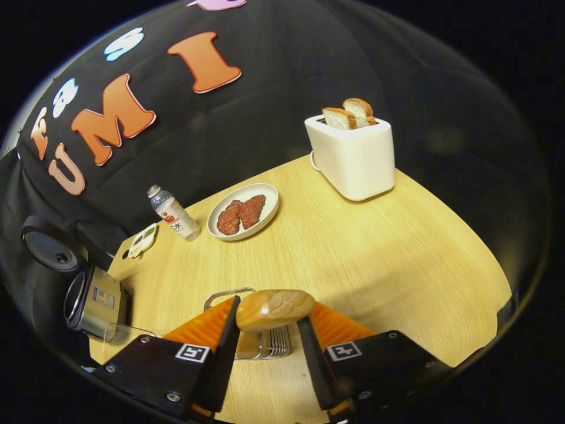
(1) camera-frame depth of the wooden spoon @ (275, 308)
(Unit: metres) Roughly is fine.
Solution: 0.09 metres
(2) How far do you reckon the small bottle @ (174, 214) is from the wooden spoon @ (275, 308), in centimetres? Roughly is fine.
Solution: 43 centimetres
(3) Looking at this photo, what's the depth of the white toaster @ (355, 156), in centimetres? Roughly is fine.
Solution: 28 centimetres
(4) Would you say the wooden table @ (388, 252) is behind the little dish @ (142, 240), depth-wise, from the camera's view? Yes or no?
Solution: no
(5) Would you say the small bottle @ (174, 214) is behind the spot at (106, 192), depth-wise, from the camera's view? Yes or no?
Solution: no
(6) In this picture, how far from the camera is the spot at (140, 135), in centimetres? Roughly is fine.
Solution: 47 centimetres
